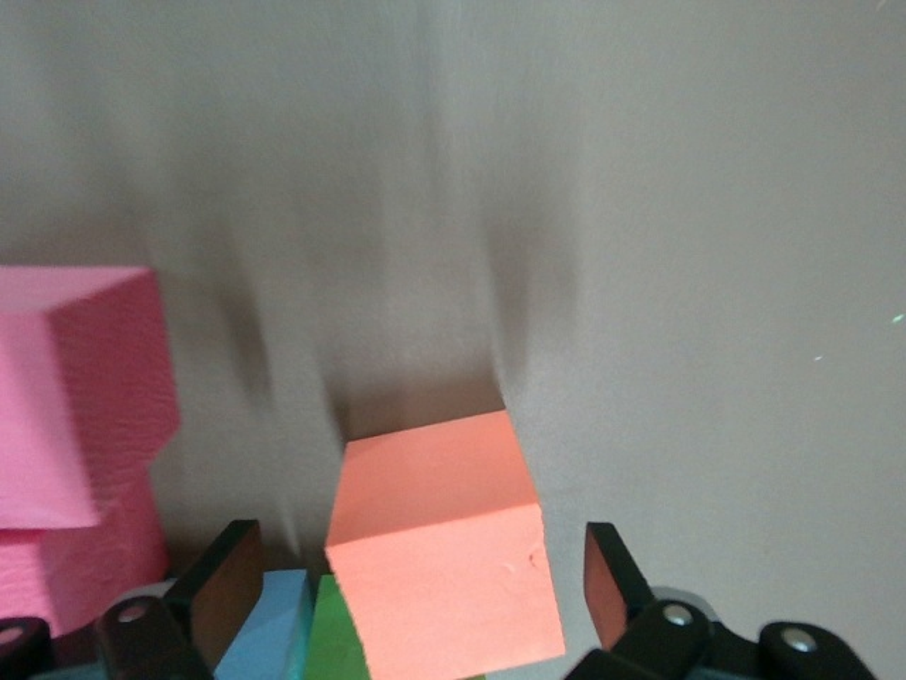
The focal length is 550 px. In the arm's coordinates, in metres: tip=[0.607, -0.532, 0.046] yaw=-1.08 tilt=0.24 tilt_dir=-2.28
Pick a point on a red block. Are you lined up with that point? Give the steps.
Red block: at (61, 574)
Going straight down, the gripper lands at: (423, 553)
Error right in the image ~ -0.102 m
Error up in the image ~ 0.004 m
Image right, in the arm's axes = (cos(yaw), sin(yaw)) = (cos(-1.08), sin(-1.08)) = (0.471, -0.882)
Image up, in the arm's axes = (-sin(yaw), cos(yaw)) = (0.882, 0.471)
Move = error right * image right + error up * image up = -0.102 * (0.471, -0.882) + 0.004 * (0.882, 0.471) = (-0.045, 0.092) m
New position = tip + move = (0.607, -0.532) + (-0.045, 0.092) = (0.562, -0.440) m
Length of the move = sqrt((-0.045)**2 + 0.092**2) = 0.102 m
Lined up (within 0.02 m)? 0.102 >= 0.02, so no
